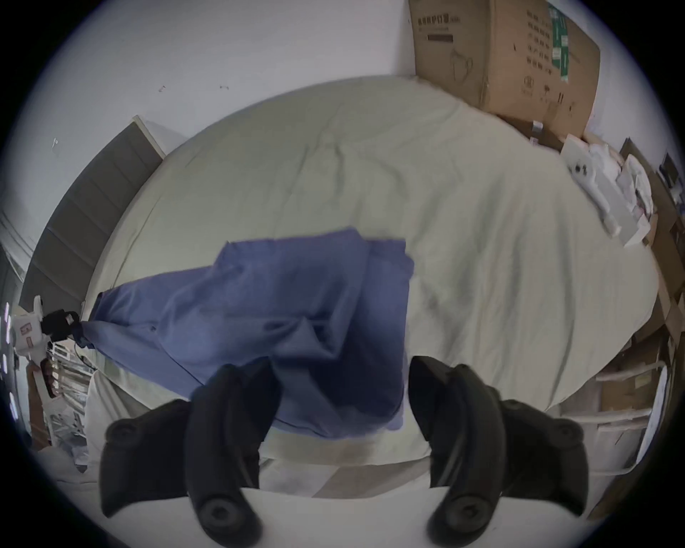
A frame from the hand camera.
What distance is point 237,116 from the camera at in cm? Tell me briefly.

Roughly 63.7 centimeters.

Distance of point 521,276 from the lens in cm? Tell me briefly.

Around 15.2 centimeters.

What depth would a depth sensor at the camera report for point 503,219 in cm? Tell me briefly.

Approximately 18.5 centimeters.

